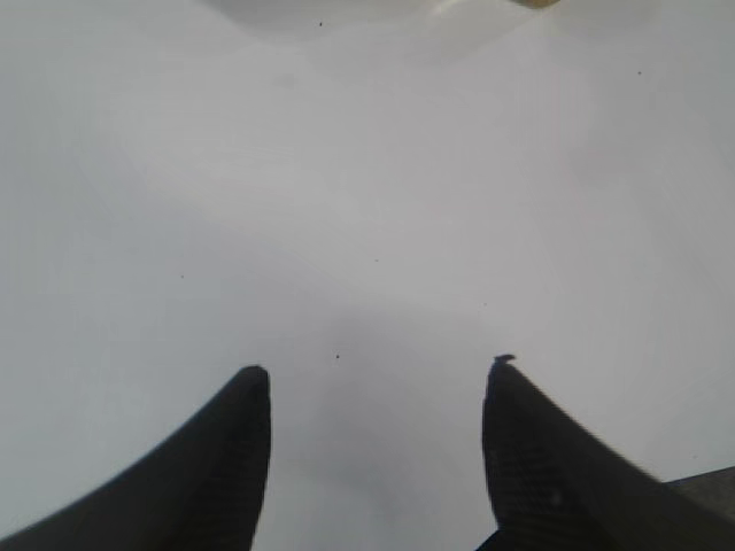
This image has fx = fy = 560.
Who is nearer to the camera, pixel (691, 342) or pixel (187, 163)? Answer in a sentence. Out of pixel (691, 342) and pixel (187, 163), closest to the camera is pixel (187, 163).
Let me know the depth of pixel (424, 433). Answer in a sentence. The camera is separated from pixel (424, 433) by 12.3 inches.
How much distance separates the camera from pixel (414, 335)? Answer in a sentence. Measured from the camera, pixel (414, 335) is 12.2 inches away.
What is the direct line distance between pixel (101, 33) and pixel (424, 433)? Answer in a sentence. From pixel (101, 33) to pixel (424, 433) it is 10.4 inches.
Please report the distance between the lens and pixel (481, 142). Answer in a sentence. Judging by eye, pixel (481, 142) is 12.2 inches from the camera.
